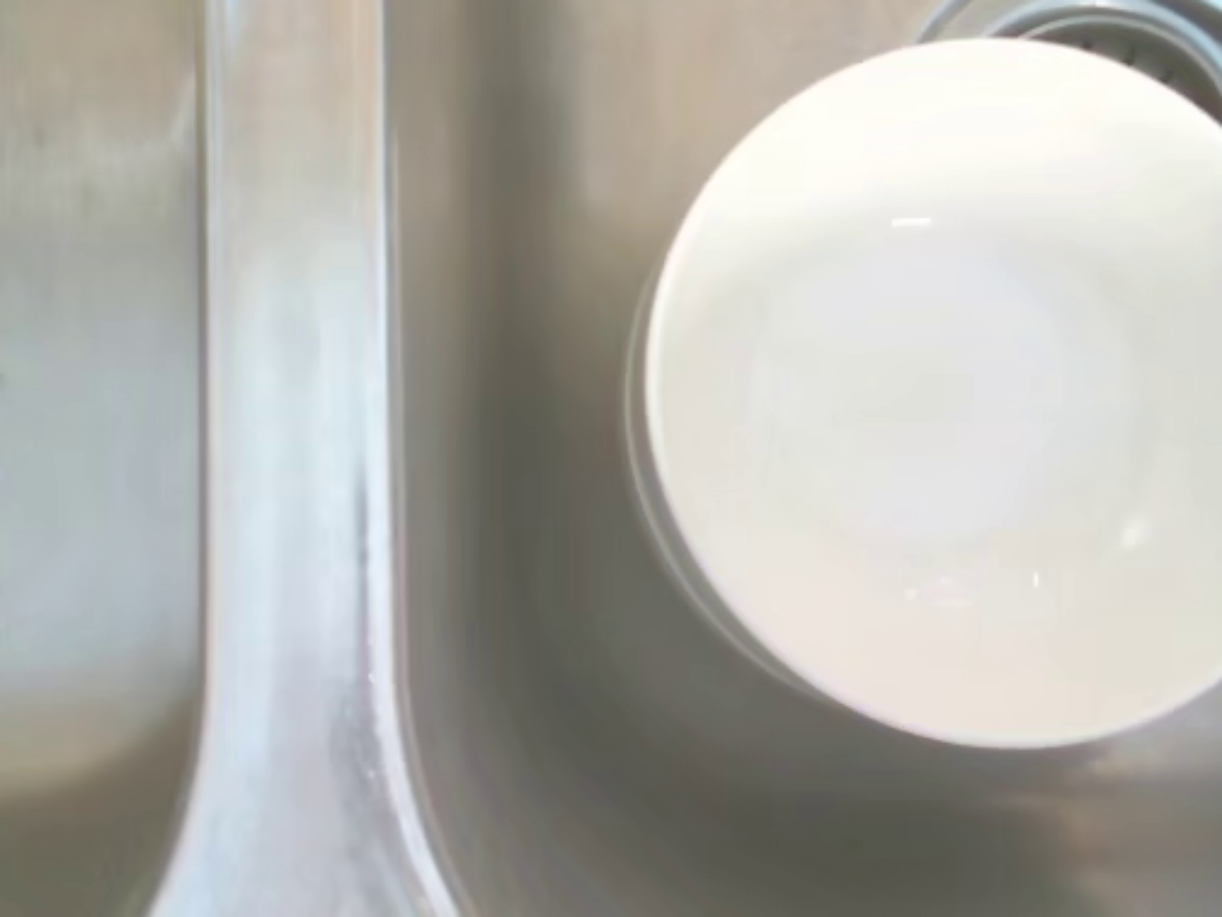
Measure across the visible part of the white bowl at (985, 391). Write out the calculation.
Real size: about 15.3 cm
Opposite edges: (983, 40), (983, 745)
Size in the image = 745 - 40 = 705 px
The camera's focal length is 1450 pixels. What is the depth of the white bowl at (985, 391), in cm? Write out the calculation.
Depth = focal length * real size / size in the image = 1450 * 15.3 / 705 = 31.5 cm
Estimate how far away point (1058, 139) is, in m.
0.333
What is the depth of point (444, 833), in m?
0.220
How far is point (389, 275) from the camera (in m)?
0.224
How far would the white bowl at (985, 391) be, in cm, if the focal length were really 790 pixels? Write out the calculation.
Depth = focal length * real size / size in the image = 790 * 15.3 / 705 = 17.1 cm
